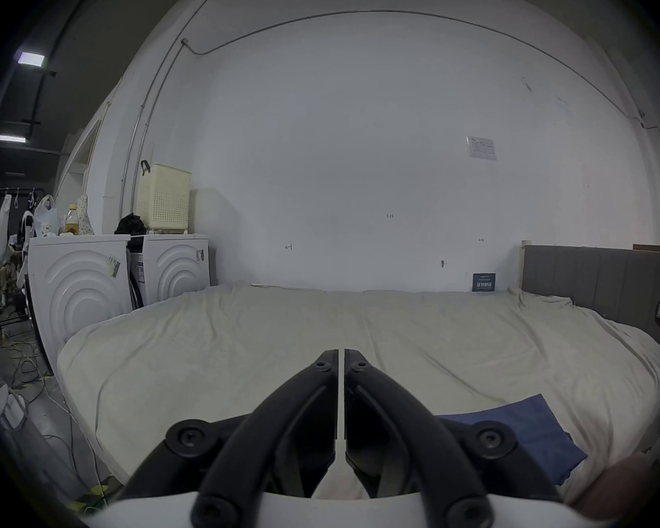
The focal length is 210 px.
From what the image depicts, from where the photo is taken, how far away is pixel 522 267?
977 mm

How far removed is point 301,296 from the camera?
3.448 feet

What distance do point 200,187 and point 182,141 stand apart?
0.65 meters

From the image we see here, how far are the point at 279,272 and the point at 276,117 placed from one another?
1.14 m

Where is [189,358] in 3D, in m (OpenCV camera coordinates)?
(-0.350, 0.237, 0.418)

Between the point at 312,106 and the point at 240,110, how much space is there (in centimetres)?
64.2

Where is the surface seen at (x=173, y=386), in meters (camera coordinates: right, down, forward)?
(-0.322, 0.252, 0.307)

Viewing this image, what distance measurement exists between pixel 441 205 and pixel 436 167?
0.801 feet

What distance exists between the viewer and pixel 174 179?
117.4 cm

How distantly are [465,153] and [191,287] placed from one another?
77.44 inches

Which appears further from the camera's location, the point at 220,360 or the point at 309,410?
the point at 220,360

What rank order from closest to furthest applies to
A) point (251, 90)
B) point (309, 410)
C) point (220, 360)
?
point (309, 410), point (220, 360), point (251, 90)

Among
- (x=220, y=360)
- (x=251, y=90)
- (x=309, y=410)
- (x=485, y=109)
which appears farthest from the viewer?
(x=251, y=90)

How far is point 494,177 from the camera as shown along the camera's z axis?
1.03 m

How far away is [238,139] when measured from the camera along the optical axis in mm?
1364

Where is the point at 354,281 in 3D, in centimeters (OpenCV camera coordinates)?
(14.7, 10.6, 128.3)

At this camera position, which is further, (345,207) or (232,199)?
(232,199)

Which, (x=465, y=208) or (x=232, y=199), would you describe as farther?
(x=232, y=199)

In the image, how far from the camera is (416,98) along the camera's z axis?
1.08m

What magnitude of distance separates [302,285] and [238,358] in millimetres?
901

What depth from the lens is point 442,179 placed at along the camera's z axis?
111.9 centimetres

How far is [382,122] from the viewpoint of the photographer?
1151 millimetres

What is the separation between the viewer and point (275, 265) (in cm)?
138.1
